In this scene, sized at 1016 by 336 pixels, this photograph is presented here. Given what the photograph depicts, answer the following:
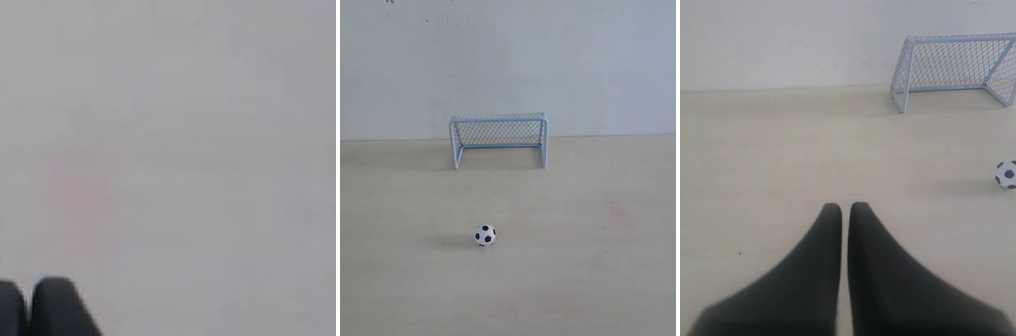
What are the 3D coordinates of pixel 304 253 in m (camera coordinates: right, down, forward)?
(0.058, 0.037, 0.384)

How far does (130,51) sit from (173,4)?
0.05 meters

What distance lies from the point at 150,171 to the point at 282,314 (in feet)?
0.32

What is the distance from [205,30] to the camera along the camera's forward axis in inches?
19.43

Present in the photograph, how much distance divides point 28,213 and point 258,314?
11.5 centimetres

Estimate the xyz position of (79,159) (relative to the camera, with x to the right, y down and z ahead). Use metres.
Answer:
(-0.044, -0.004, 0.423)

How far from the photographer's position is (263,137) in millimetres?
433

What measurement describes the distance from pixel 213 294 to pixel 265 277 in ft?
0.08

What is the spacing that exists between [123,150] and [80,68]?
0.07 metres

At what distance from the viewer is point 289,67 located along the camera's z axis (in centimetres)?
46.8

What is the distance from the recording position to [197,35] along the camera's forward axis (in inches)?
19.29

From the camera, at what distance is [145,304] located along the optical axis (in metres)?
0.37

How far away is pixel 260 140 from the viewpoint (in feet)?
1.41

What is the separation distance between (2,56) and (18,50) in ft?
0.03

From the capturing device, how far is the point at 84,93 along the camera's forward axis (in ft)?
1.50

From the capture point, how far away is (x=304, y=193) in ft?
1.34

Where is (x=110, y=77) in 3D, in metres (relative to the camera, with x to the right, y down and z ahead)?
(-0.032, -0.050, 0.466)

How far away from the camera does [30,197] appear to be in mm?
407
